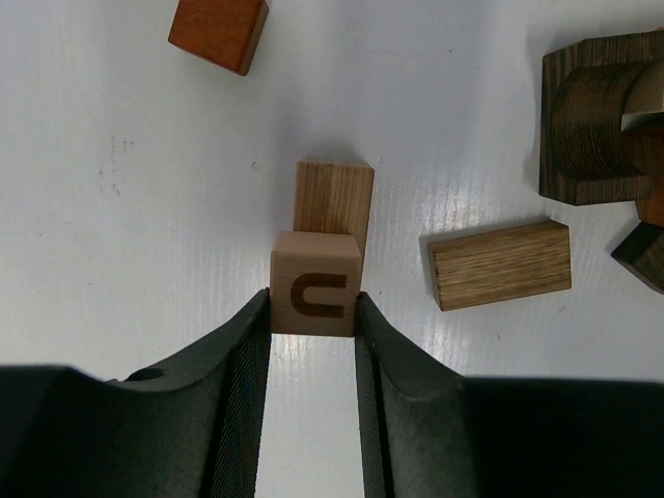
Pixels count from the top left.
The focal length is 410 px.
The red cube at (219, 31) is not as close as the tan block at (334, 196) to which side edge of the photo, right or left? Right
Suppose a half-photo thumbnail must exclude the tan cuboid at (500, 265). Which half, right or left, should it show? Left
If the picture were reflected across its vertical centre line, is the dark block at (591, 125) then to the right or left of the red cube at (219, 31)? Left
From the viewpoint of someone looking back toward the camera, is the tan cuboid at (500, 265) right of the tan block at (334, 196)? No
Would the left-right distance between the pale cube at (316, 272) and the dark block at (591, 125) start shrinking if the pale cube at (316, 272) rolled toward the right of the picture? Yes
